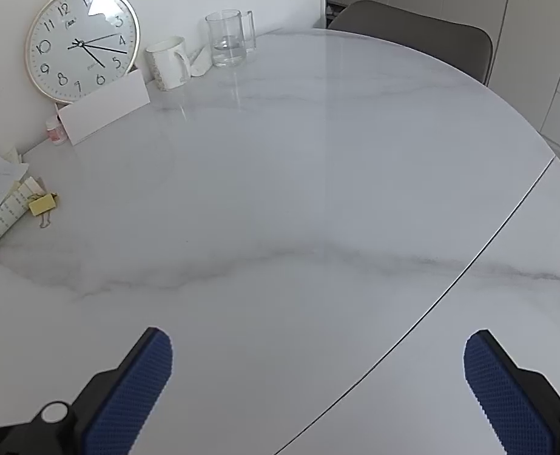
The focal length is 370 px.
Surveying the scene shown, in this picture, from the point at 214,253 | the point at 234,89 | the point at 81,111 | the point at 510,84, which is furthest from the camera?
the point at 510,84

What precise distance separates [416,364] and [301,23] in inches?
40.43

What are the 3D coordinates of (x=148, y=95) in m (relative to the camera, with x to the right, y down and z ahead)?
(-0.300, -0.294, 0.767)

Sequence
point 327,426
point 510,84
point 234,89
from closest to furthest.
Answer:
point 327,426, point 234,89, point 510,84

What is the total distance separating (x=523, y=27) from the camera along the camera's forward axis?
56.65 inches

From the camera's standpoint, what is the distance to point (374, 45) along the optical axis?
2.786 ft

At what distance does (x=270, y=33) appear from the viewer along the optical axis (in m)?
0.953

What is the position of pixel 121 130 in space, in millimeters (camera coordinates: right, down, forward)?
(-321, -195, 688)

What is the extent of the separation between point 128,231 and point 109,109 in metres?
0.336

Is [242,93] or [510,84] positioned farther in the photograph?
[510,84]

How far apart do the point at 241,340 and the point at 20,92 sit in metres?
0.700

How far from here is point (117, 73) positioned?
0.697 m

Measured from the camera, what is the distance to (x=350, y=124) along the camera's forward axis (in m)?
0.623

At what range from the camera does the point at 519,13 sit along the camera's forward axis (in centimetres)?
141.0

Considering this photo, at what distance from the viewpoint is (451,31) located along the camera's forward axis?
76.6 centimetres

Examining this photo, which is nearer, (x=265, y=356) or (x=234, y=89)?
(x=265, y=356)

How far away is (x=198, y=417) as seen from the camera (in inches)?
13.23

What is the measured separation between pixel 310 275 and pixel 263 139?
27.7 cm

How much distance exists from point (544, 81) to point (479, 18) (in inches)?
19.76

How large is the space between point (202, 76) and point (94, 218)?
434 millimetres

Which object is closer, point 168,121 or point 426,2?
point 168,121

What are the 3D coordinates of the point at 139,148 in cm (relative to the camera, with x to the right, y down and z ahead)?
(-25.7, -14.3, 63.7)

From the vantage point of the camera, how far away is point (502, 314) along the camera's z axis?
371 mm
